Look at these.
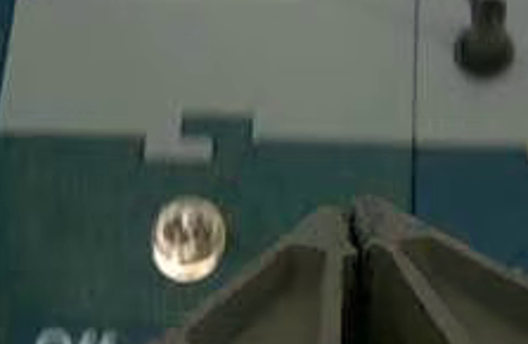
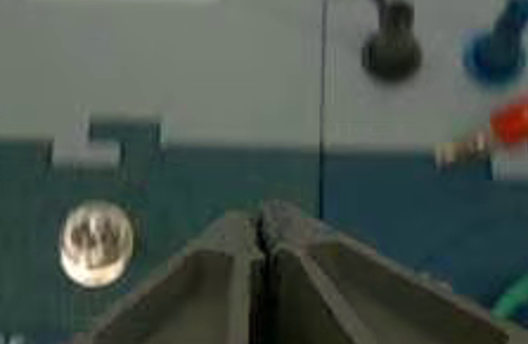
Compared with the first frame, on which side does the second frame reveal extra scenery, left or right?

right

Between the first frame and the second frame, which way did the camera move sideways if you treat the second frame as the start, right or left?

left

